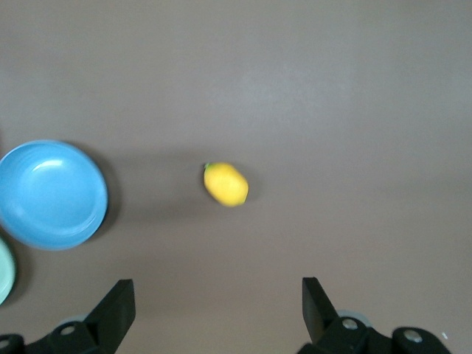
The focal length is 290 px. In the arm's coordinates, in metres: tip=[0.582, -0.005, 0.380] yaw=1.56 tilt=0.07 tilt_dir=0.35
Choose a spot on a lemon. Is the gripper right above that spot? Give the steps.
Lemon: at (226, 184)
Going straight down, the gripper lands at: (225, 178)
Gap right in the image ≈ 0.001 m
Gap up in the image ≈ -0.009 m
Image right, in the arm's axes = (cos(yaw), sin(yaw)) = (cos(1.56), sin(1.56)) = (0.011, 1.000)
Image up, in the arm's axes = (-sin(yaw), cos(yaw)) = (-1.000, 0.011)
Move = gap right · image right + gap up · image up = 0.001 · (0.011, 1.000) + (-0.009) · (-1.000, 0.011) = (0.009, 0.001) m
Goal = tip + move = (0.582, -0.005) + (0.009, 0.001) = (0.591, -0.004) m
Length of the move = √(0.009² + 0.001²) = 0.009 m
Lined up (within 0.02 m)? 0.009 < 0.02, so yes
